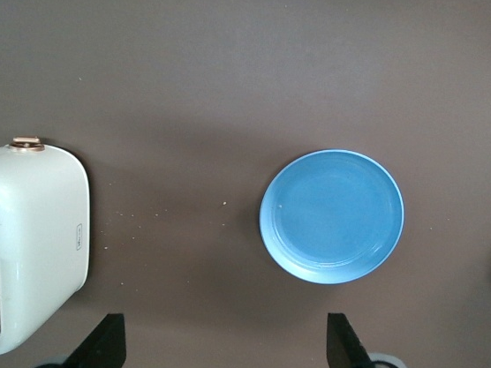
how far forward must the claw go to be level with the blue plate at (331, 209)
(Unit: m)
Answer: Roughly 0.328 metres.
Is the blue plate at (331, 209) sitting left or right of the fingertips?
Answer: Right, as far as I can tell.
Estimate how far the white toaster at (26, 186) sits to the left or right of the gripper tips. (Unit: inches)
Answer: Best guess: 9.1 inches to the left.
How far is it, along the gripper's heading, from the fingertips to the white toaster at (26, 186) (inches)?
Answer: The white toaster at (26, 186) is 8.1 inches ahead.
